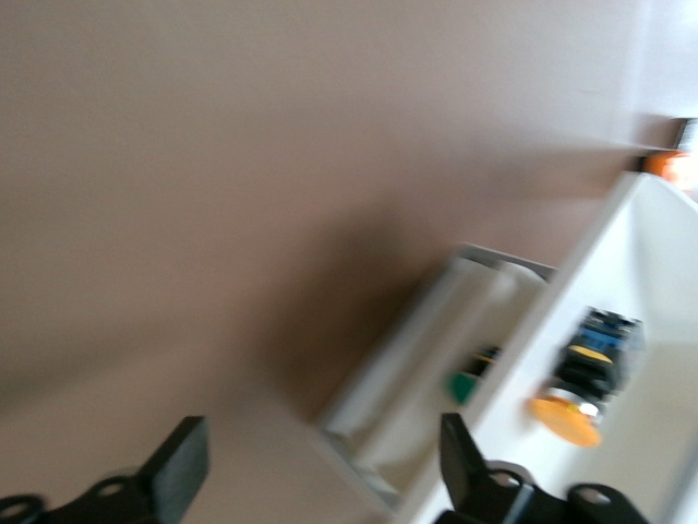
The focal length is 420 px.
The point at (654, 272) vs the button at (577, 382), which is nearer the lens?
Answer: The button is in front.
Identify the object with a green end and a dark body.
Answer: A green-capped push button
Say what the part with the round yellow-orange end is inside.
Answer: It is inside a white box-like bin.
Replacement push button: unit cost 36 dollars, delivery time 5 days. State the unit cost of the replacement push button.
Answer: The replacement push button costs 36 dollars per unit.
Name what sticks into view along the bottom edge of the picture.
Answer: Two black gripper fingers stick into view there.
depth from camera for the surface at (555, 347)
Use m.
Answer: Its depth is about 0.272m.
